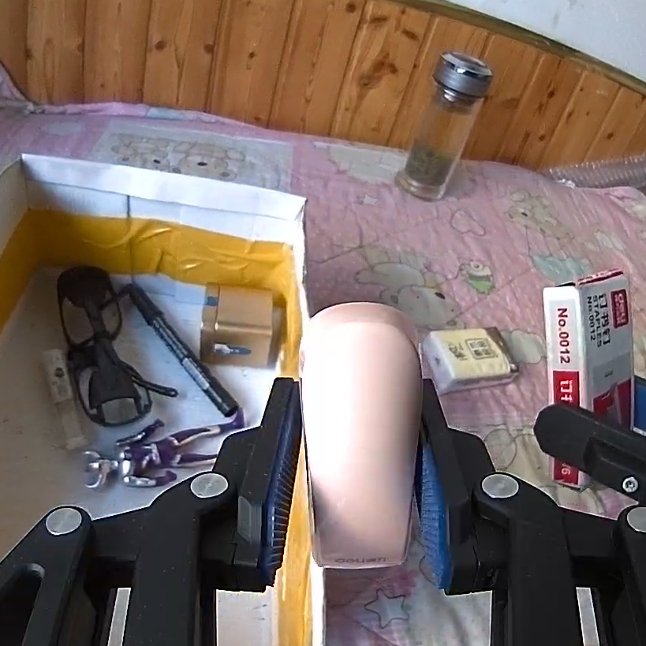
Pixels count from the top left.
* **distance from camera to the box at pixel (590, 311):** 14.2 cm
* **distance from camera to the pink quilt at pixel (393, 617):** 24.4 cm
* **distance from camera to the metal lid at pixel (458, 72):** 51.9 cm
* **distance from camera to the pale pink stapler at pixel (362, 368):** 8.9 cm
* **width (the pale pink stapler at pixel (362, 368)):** 2.3 cm
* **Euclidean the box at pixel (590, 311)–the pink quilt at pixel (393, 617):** 23.2 cm
